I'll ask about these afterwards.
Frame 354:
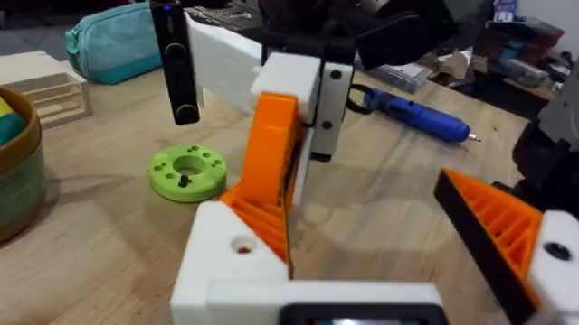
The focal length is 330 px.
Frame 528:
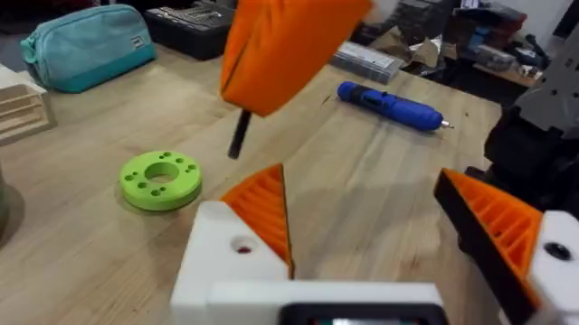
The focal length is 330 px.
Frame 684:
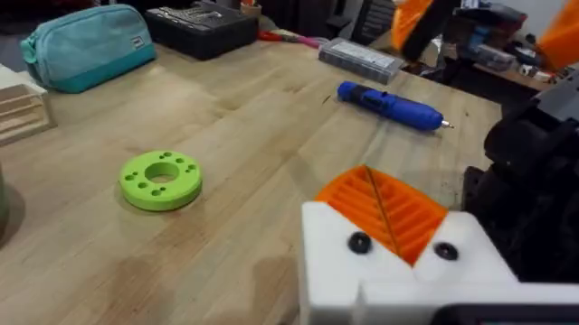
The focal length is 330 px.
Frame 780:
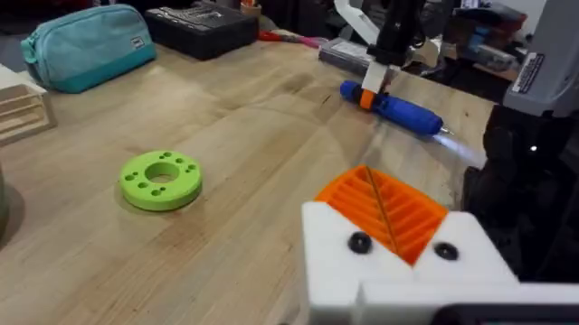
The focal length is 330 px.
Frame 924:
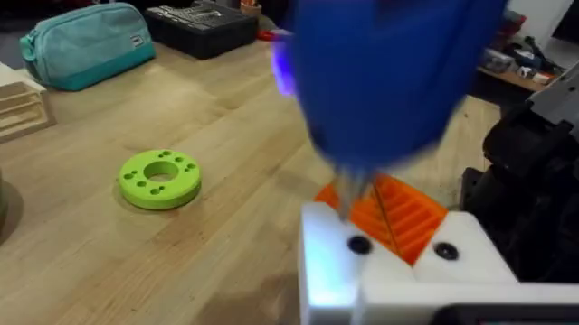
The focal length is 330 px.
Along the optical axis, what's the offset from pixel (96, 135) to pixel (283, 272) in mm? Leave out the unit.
-109
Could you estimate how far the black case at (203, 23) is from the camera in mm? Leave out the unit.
699
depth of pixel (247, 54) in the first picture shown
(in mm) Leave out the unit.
254
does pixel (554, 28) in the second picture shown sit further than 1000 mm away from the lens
yes
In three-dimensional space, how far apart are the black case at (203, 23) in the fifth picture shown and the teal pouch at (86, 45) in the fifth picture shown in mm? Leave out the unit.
258
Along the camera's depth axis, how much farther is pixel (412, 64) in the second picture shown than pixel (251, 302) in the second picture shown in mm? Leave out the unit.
1431
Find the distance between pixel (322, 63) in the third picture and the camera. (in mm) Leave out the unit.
823
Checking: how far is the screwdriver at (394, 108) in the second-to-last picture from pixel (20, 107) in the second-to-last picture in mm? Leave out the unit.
573
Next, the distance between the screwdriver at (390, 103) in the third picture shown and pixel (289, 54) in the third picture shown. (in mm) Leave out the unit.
324
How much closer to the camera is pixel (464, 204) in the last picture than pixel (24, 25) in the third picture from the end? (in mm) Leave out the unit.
1951
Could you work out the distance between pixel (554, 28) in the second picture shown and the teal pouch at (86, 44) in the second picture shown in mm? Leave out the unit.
2061
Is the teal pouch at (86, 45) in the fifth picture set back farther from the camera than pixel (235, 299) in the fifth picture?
yes
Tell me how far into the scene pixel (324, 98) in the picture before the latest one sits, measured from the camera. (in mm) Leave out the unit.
663
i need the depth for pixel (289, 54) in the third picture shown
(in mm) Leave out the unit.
826
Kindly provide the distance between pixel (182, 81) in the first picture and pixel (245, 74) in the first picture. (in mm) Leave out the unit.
79
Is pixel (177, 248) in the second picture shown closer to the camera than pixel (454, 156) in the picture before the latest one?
yes
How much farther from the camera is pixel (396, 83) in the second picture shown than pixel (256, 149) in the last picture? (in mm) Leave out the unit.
330
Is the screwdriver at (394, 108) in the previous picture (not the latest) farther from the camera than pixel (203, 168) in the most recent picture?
yes
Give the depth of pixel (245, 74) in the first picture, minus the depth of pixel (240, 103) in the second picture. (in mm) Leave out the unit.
141
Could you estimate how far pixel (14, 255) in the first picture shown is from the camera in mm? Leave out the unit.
283
